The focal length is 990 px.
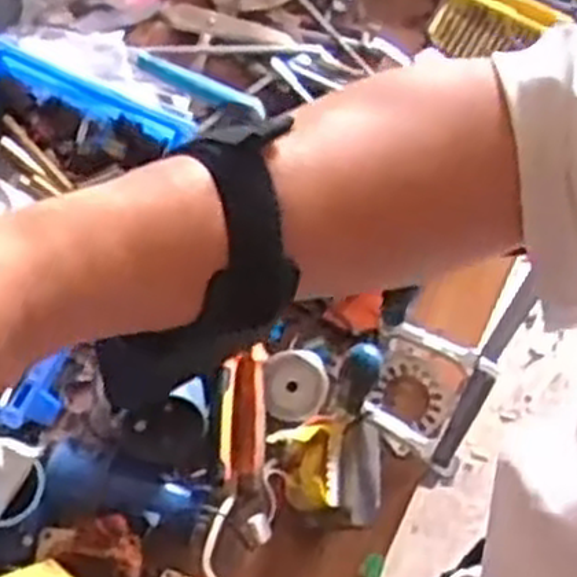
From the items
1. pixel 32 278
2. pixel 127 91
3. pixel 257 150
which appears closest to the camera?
pixel 32 278

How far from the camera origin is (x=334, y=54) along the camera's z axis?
1.050 meters

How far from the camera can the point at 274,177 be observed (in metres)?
0.339

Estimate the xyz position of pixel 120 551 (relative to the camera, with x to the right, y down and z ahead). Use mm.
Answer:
(-136, 213, 827)

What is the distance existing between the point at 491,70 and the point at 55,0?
785mm

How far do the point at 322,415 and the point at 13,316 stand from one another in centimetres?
64.5

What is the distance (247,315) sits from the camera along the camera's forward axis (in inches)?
13.79

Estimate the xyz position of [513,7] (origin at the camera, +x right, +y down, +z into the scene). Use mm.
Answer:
(248, -311, 1062)

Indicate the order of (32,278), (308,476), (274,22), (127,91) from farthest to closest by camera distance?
(274,22)
(127,91)
(308,476)
(32,278)

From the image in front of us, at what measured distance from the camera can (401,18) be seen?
1.078 m

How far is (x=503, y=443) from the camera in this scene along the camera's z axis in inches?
65.59

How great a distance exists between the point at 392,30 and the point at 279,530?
547 mm

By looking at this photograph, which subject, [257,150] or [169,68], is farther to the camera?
[169,68]

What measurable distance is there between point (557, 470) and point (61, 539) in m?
1.044

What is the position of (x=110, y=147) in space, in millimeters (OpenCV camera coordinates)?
(-167, -133, 935)

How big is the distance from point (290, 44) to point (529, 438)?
35.75 inches

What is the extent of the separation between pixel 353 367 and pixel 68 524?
289mm

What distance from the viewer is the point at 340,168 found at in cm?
34.9

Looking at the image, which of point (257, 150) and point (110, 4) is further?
point (110, 4)

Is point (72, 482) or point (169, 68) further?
point (169, 68)

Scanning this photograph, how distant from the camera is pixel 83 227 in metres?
0.290

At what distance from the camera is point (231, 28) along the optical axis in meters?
1.054

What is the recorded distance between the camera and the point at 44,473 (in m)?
0.839
